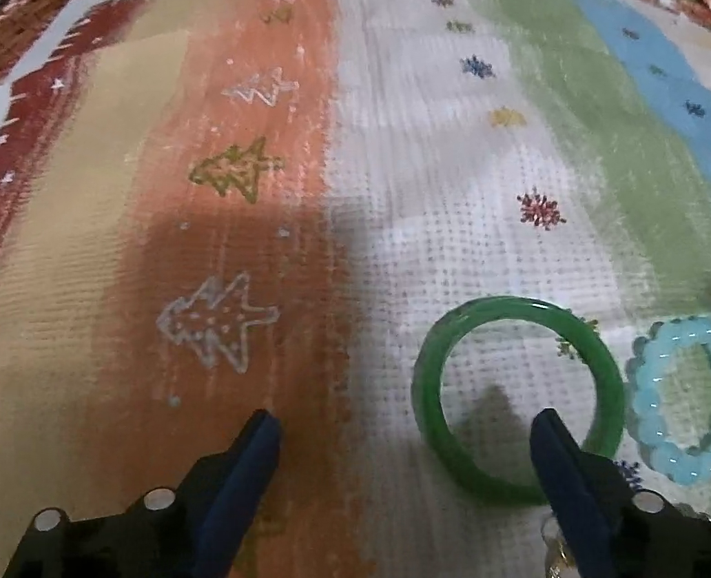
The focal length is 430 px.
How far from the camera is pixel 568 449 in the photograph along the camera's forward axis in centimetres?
8.6

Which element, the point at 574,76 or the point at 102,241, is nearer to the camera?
the point at 102,241

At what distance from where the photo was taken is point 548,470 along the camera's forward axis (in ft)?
0.301

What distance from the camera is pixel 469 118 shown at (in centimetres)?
19.9

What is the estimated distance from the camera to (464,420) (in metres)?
0.126

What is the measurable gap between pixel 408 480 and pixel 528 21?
0.334 meters

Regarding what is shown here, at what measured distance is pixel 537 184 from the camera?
177 mm

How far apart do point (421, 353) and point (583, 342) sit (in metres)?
0.062

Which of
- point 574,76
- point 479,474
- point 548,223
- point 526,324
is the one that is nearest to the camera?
point 479,474

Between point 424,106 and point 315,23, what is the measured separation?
0.393ft

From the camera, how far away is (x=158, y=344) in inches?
5.42

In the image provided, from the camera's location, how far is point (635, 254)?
0.524ft

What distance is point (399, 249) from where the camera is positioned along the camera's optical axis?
158 mm

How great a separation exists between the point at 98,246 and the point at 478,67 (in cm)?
22.7

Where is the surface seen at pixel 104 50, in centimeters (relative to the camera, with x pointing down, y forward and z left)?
(-18.8, 25.2, 20.3)

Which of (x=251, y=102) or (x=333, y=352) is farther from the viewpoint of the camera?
(x=251, y=102)

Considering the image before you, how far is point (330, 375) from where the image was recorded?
0.439 ft

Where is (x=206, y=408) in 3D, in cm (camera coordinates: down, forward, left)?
(3.8, 12.7, 4.9)

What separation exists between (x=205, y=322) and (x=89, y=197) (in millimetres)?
102

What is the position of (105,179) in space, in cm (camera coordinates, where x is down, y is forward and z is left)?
(-5.5, 18.0, 12.5)

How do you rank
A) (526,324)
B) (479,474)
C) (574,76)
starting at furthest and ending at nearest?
(574,76)
(526,324)
(479,474)

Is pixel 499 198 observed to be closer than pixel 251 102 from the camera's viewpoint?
Yes

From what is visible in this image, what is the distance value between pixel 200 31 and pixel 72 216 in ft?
0.562
